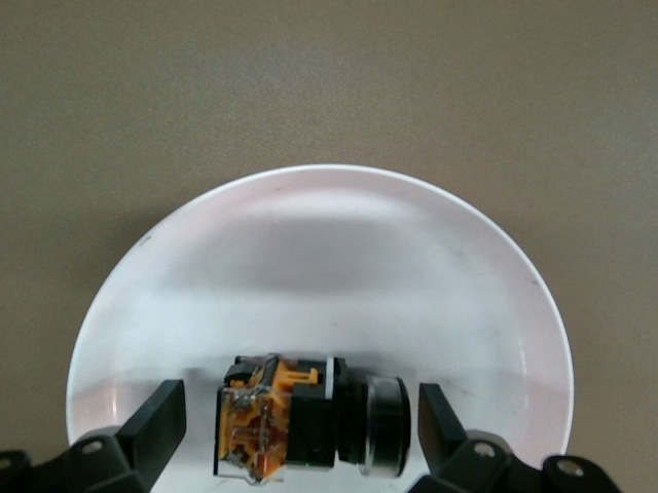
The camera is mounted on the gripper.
How far should you strafe to line up with the pale pink plate at pixel (329, 267)? No need to be exact. Answer in a sentence. The horizontal offset in the image from the tool tip to the pale pink plate at pixel (329, 267) is 1 centimetre to the right.
Is the orange switch at pixel (308, 426) less than 5.7 centimetres from the gripper's fingertips? yes
